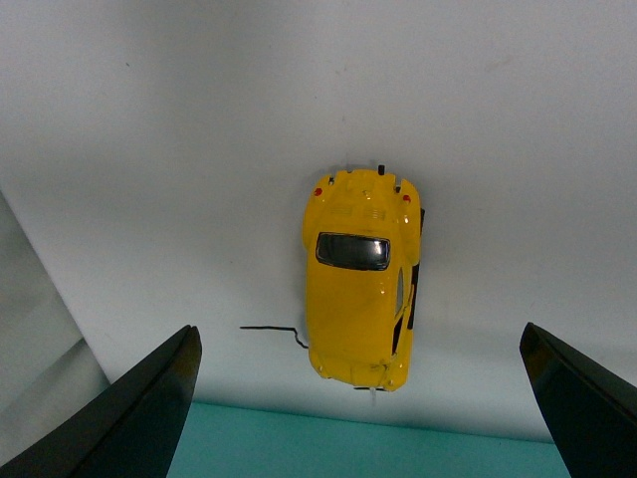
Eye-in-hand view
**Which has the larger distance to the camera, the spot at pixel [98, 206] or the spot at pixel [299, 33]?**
spot at pixel [98, 206]

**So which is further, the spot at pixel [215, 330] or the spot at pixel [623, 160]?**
spot at pixel [215, 330]

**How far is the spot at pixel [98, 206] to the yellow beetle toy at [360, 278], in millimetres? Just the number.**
147

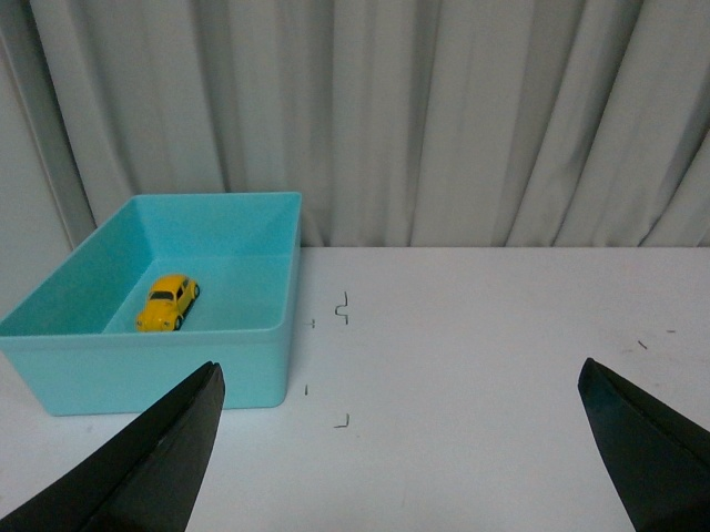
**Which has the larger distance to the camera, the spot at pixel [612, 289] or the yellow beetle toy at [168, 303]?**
spot at pixel [612, 289]

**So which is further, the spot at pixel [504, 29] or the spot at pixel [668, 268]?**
spot at pixel [668, 268]

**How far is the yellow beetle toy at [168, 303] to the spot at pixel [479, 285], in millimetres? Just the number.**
424

